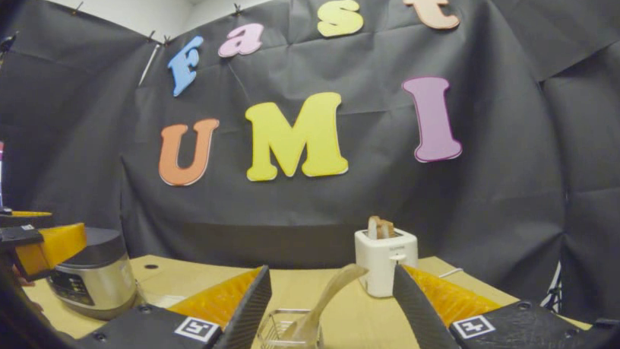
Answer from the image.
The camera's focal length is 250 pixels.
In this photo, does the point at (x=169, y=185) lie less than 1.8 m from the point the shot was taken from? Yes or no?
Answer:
Yes
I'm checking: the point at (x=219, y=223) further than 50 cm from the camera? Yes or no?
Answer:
Yes
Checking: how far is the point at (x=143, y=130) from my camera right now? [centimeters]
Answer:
107.4
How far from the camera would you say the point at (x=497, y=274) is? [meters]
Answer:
0.558
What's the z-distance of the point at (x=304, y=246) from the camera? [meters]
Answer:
0.757
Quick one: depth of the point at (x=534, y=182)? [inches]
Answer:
20.7
